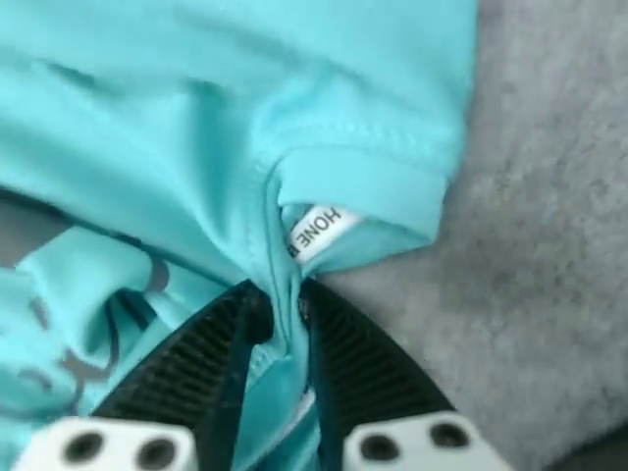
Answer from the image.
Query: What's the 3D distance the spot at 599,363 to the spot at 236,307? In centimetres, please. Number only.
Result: 11.2
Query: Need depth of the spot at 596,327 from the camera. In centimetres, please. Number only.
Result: 13.2
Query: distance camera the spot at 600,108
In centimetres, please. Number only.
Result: 10.8
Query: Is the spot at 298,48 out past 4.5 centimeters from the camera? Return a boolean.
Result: True
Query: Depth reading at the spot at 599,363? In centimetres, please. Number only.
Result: 13.7
